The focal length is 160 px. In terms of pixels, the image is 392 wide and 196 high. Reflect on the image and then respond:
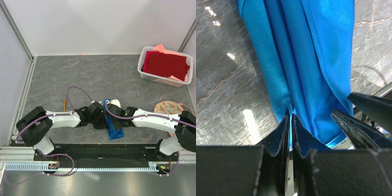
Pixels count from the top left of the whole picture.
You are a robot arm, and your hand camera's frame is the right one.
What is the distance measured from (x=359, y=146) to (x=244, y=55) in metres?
0.12

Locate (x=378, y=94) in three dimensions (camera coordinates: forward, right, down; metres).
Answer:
(0.317, 0.167, -0.006)

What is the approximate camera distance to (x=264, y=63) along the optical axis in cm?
11.2

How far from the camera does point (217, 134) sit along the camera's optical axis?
0.13 m

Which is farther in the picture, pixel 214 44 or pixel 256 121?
pixel 256 121

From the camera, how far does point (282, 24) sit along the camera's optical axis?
10.5 centimetres

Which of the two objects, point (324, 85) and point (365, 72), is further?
point (365, 72)

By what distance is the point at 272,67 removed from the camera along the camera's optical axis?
4.59 inches

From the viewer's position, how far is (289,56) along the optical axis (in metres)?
0.12

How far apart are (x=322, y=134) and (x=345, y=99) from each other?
45 mm

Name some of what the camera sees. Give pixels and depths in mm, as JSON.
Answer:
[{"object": "napkin", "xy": [310, 61], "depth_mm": 122}]

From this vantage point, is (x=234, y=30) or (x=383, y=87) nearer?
(x=234, y=30)

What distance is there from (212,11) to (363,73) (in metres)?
0.21

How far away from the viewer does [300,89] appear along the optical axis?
0.14 m

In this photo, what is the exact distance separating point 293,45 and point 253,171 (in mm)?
97

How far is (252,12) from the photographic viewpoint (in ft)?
0.30

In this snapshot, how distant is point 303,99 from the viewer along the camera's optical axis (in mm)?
143

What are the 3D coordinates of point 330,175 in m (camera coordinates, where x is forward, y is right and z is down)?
(0.031, 0.007, 0.015)
